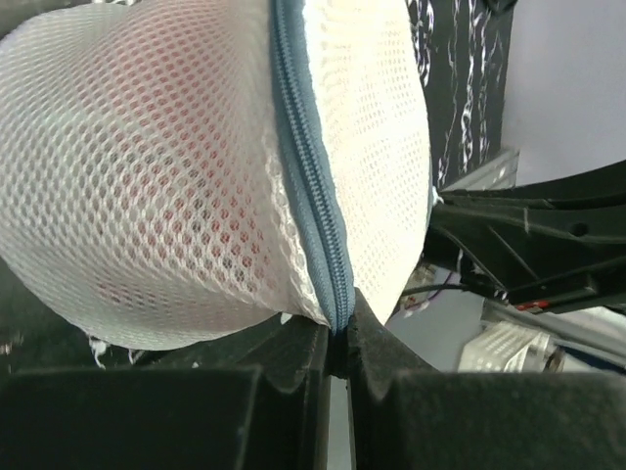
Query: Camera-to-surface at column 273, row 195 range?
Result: 10.8 centimeters
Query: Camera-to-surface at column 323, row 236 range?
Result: 10.4 centimeters
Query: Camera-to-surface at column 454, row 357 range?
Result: 73.5 centimeters
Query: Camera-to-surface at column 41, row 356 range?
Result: 24.2 centimeters
